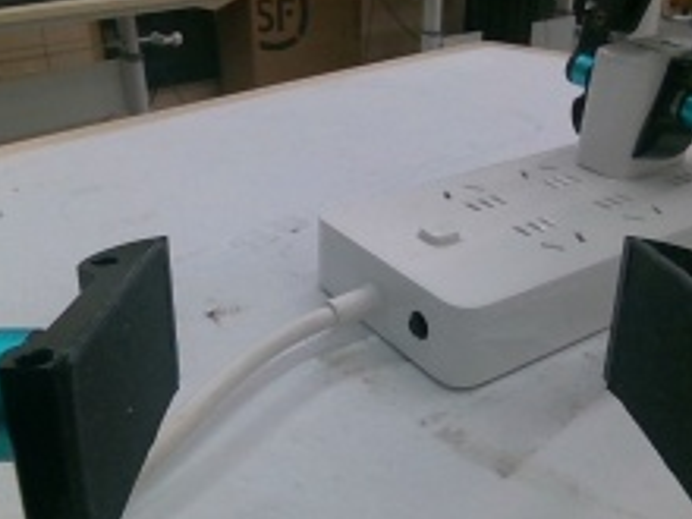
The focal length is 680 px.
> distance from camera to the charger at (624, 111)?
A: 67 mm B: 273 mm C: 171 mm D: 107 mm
B
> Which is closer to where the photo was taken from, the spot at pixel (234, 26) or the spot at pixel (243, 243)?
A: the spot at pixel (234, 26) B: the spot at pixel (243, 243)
B
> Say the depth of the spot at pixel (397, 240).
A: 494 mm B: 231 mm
B
